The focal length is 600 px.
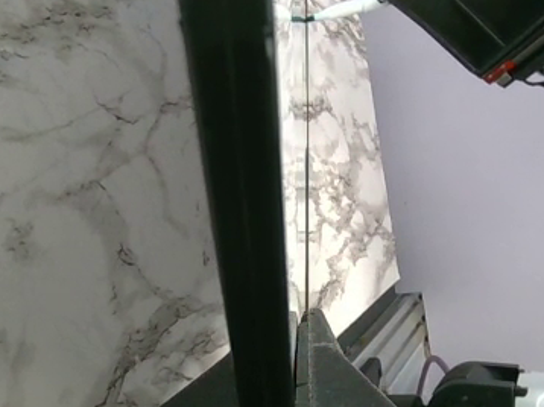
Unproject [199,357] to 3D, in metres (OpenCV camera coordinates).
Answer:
(-0.041, 0.087, 0.335)

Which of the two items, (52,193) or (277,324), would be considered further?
(52,193)

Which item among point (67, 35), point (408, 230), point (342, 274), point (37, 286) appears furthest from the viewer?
point (408, 230)

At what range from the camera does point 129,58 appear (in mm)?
317

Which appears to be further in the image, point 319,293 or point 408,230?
point 408,230

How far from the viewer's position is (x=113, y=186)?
293 mm

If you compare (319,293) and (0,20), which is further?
(319,293)

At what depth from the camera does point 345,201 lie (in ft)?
1.94

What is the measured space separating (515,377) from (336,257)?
18.6 cm

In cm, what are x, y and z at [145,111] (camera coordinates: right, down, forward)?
(-6.6, -4.8, 32.3)

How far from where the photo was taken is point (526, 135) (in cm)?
69.6

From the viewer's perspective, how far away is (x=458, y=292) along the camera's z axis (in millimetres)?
754

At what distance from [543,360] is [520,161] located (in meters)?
0.26

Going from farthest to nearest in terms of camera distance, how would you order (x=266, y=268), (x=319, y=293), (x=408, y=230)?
(x=408, y=230) > (x=319, y=293) > (x=266, y=268)

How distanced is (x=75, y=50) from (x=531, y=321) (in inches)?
25.26

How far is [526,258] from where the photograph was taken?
28.09 inches

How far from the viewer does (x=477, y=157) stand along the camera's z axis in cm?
72.2

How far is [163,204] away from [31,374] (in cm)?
11.8

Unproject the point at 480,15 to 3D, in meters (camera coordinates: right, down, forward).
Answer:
(0.123, -0.110, 0.349)

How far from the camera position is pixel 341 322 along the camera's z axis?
0.54m

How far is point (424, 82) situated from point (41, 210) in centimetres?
58.1

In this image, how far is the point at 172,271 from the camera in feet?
1.07

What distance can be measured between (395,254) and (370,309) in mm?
169
